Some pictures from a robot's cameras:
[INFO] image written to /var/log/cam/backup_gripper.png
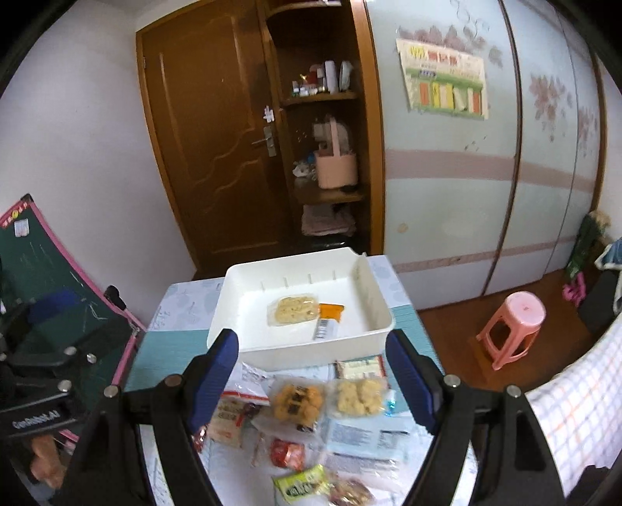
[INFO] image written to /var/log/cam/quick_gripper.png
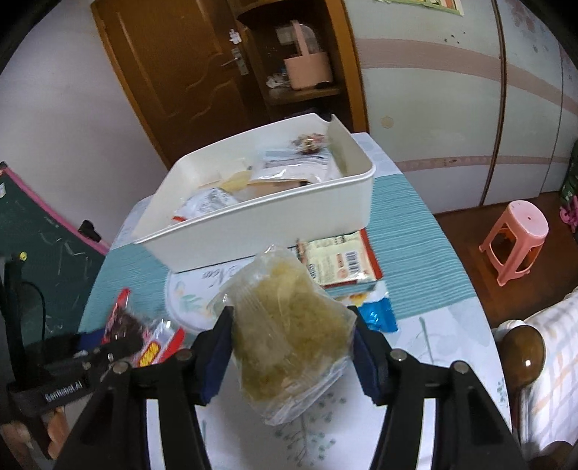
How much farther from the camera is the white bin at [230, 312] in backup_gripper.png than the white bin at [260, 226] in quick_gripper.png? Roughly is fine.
24 cm.

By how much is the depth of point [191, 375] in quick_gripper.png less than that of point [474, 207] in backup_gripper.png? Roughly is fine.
84 cm.

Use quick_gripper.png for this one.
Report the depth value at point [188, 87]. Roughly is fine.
About 111 cm.

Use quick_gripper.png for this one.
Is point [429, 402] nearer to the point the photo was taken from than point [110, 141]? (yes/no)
Yes.

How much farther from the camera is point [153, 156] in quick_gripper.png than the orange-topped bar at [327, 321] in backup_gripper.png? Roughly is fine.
89 cm.

